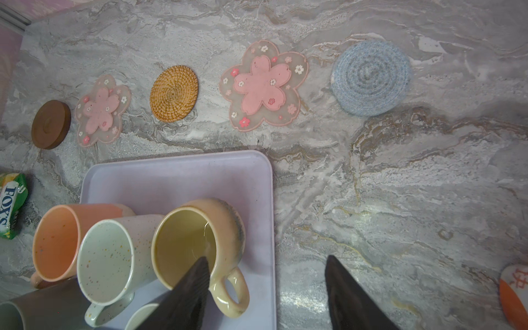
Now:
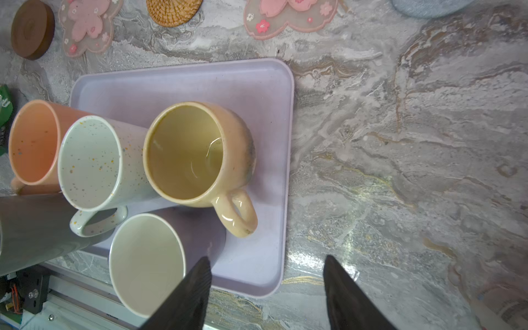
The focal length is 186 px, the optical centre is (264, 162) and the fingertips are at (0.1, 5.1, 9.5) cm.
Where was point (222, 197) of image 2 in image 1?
[218, 284]
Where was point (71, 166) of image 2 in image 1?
[87, 261]
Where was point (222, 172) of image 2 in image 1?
[216, 265]
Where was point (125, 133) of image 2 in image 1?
[136, 231]
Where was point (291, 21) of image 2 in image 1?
[267, 118]
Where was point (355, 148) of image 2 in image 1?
[326, 219]
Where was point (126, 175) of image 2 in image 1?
[137, 269]
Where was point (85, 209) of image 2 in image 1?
[100, 303]
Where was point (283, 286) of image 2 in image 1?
out of view
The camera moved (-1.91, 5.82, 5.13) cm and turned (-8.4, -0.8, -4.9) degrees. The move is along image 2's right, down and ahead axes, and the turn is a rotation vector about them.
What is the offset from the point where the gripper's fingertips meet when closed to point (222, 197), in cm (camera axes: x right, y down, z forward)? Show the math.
Match in image 1: (218, 284)
Lens distortion: small, but non-square pixels can throw off triangulation
Depth ~ 16.4 cm
Right of the camera ~ -3.7 cm
Down from the camera ~ 2.9 cm
From the fingertips = (right, down, depth) - fingertips = (-3.7, 2.9, 16.4) - (0.1, 5.1, 9.5) = (-3.8, -2.2, 6.9) cm
Between the fingers? no
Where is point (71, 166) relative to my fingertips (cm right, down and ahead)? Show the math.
Match in image 1: (87, 261)
Lens distortion: small, but non-square pixels can throw off triangulation
Depth ~ 20.2 cm
Right of the camera ~ -21.1 cm
Down from the camera ~ 0.5 cm
From the fingertips = (right, down, depth) - fingertips = (-21.1, 0.5, 20.2) - (0.1, 5.1, 9.5) = (-21.2, -4.6, 10.7) cm
Between the fingers? no
